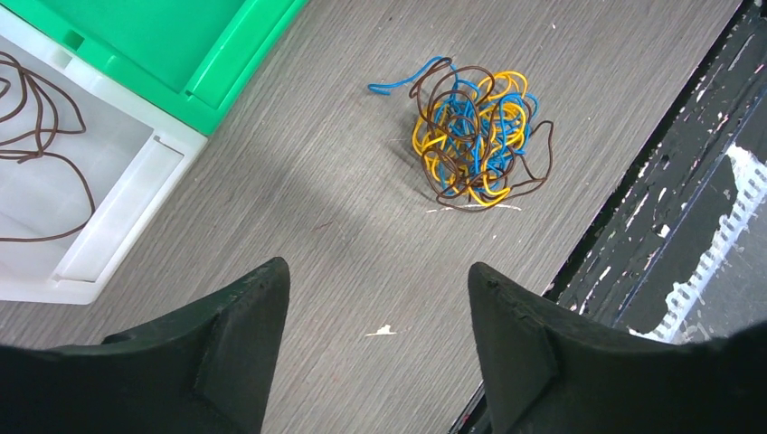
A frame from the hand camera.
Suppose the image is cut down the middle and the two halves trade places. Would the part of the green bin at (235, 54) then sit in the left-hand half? no
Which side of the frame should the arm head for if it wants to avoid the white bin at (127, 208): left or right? right
